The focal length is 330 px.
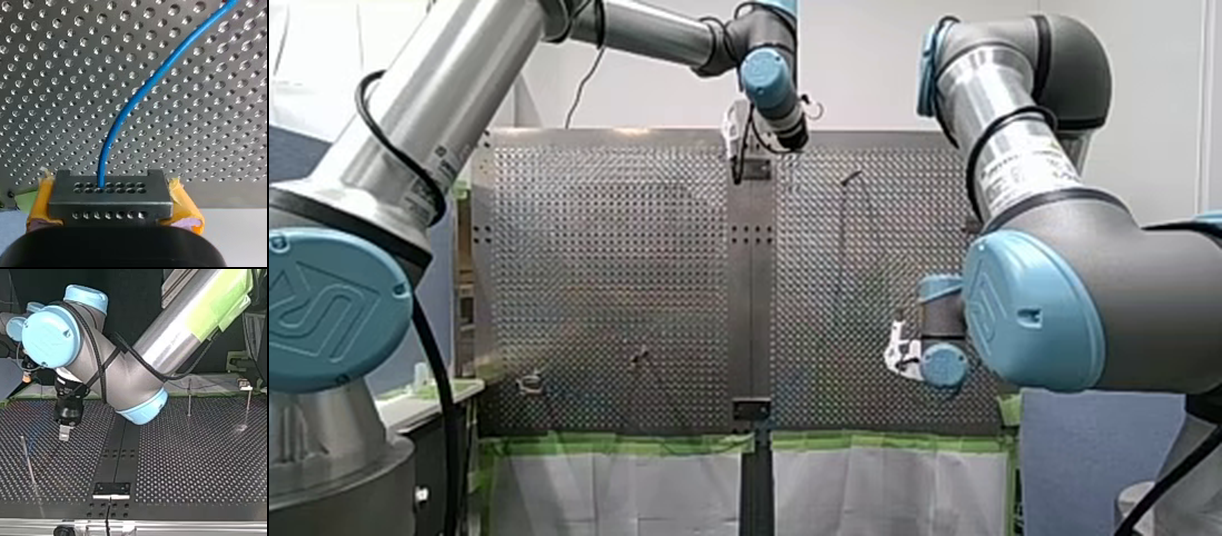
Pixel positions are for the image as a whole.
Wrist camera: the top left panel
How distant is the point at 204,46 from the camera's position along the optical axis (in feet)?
0.99

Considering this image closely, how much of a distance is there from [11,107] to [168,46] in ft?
0.60

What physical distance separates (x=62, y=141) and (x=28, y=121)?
1.88 inches

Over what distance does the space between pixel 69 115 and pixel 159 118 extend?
100 mm

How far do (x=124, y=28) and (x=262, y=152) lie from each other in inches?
8.50

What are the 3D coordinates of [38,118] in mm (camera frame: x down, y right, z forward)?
(-17, -109, 376)

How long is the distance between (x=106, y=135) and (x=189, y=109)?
0.10 meters

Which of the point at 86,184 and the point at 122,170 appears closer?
the point at 86,184

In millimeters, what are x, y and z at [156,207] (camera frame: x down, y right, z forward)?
(24, 7, 108)

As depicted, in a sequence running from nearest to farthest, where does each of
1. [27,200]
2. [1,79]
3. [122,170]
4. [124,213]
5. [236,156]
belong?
[124,213]
[1,79]
[236,156]
[122,170]
[27,200]

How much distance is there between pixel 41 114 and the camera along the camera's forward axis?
37.0 cm

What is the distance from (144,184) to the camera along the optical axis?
11.8 centimetres

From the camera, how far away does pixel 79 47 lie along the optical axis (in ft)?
1.01

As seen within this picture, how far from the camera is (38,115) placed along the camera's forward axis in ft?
1.22

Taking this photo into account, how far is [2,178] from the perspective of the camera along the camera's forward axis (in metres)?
0.46

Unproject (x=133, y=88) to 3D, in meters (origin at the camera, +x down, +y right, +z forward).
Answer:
(-0.045, -0.001, 0.339)

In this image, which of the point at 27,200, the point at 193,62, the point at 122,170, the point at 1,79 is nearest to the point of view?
the point at 193,62

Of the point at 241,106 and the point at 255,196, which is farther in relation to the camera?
the point at 255,196

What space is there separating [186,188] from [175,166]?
1.96 inches

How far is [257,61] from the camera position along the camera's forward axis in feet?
1.02

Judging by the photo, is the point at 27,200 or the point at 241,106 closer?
the point at 241,106

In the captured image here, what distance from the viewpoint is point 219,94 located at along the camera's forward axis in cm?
34.0

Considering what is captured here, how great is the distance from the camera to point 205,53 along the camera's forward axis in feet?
1.01
